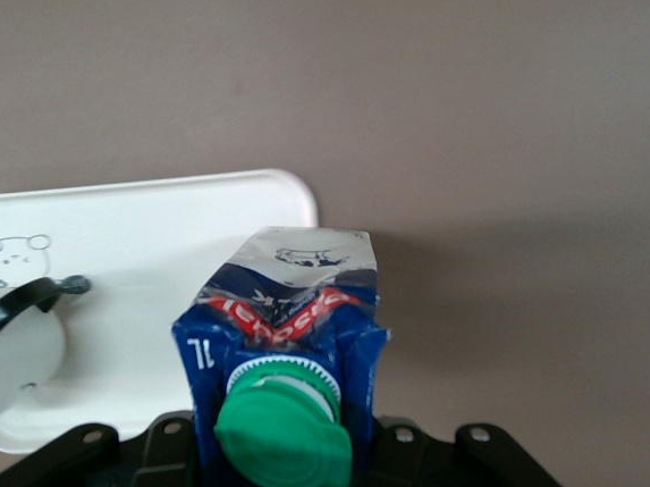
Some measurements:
Prompt: Less than 0.4 m between the lens and the spot at (20,303)? Yes or no?
Response: yes

Prompt: The spot at (248,346) from the spot at (163,89), distance?
Response: 0.288 m

Prompt: Find the depth of the spot at (163,89).
Response: 0.330 m

Prompt: Depth ordering question: the spot at (99,477) in front of the spot at (520,100) relative to the camera? Yes or no?
Response: yes

Prompt: Tell me whether the spot at (132,453) is closer to the camera than the spot at (440,195). Yes or no?
Response: yes

Prompt: Distance of the spot at (99,477) relative to the spot at (20,303)?
Response: 0.240 m

